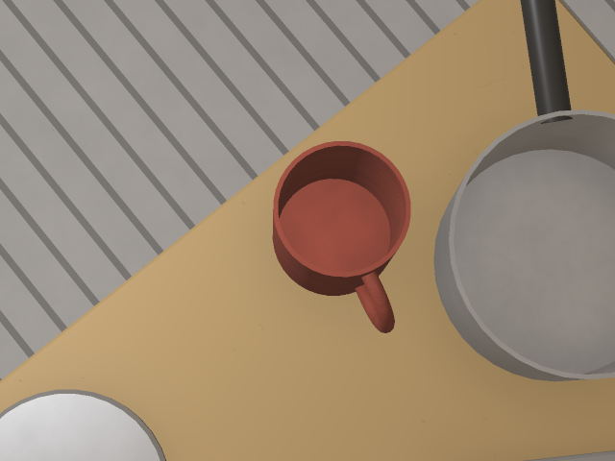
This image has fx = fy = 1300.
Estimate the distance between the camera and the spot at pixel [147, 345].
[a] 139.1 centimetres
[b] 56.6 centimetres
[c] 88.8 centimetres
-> [c] 88.8 centimetres
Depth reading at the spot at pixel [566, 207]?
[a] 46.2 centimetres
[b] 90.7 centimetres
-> [b] 90.7 centimetres
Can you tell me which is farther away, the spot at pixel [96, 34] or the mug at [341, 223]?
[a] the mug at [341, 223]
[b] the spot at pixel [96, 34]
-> [b] the spot at pixel [96, 34]
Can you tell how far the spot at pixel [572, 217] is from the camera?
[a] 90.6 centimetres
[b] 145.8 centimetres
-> [a] 90.6 centimetres
